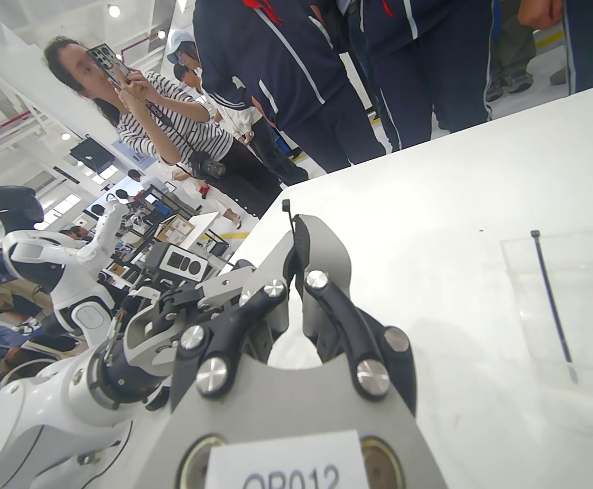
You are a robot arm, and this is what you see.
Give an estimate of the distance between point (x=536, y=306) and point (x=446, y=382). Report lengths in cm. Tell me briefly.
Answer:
Straight-line distance, point (x=536, y=306) to point (x=446, y=382): 9.4 centimetres.
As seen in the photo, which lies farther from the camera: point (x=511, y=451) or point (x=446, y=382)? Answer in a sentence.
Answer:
Comparing point (x=446, y=382) and point (x=511, y=451), the more distant object is point (x=446, y=382).
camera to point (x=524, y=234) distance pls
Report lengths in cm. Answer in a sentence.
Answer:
Point (x=524, y=234) sits 20.1 centimetres from the camera.
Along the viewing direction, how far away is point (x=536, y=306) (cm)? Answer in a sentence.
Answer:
Point (x=536, y=306) is at a depth of 16.4 centimetres.
